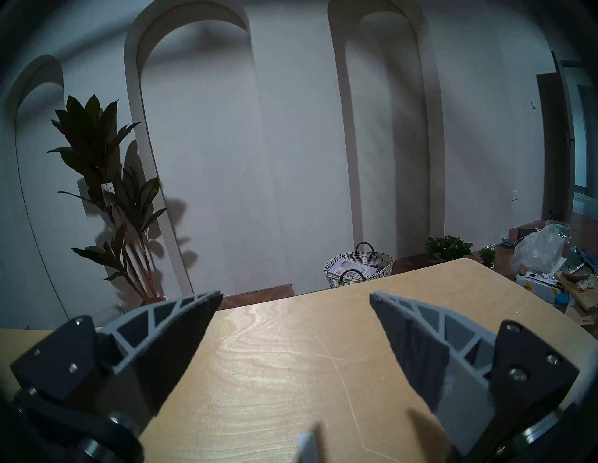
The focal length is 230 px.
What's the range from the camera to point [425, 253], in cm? 198.2 centimeters
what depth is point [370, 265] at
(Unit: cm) 140.1 centimeters
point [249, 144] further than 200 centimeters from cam No
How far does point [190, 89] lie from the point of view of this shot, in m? 1.395 meters
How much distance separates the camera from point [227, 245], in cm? 171.4 centimeters
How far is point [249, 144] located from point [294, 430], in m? 1.607 meters
